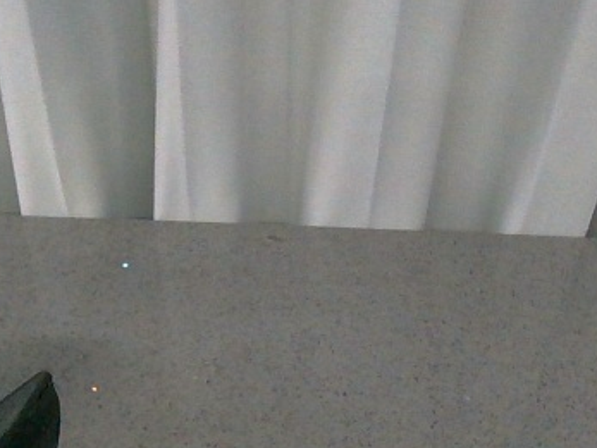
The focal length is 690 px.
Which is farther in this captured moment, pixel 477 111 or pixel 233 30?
pixel 477 111

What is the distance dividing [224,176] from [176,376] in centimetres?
23.0

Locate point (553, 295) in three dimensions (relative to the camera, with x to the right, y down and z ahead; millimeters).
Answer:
(219, 62, 595)

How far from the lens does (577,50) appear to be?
581 millimetres

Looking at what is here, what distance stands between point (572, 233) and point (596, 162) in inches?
3.13

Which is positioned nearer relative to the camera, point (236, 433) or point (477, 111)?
point (236, 433)

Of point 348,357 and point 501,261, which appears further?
point 501,261

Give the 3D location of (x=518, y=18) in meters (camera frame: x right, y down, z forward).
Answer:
(0.186, -0.174, 0.594)

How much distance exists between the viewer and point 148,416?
1.455 feet

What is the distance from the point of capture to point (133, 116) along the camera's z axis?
0.647m

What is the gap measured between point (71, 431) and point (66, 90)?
0.304m

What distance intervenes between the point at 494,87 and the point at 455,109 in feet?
0.131

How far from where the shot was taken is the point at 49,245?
2.040 feet

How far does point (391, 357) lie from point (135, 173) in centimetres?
32.3

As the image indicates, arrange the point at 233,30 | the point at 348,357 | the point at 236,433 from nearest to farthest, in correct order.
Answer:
the point at 236,433 → the point at 348,357 → the point at 233,30

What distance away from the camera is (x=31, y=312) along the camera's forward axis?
53.2 centimetres

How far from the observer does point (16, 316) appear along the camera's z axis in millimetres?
527

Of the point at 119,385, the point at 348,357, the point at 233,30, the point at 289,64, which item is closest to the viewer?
the point at 119,385

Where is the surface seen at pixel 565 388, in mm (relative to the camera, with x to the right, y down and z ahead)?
(190, 117, 491)

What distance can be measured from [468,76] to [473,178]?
4.23 inches

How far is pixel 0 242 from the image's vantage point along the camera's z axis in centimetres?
62.3

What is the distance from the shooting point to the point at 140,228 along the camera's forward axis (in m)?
0.657

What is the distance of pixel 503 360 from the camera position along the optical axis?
0.513 meters
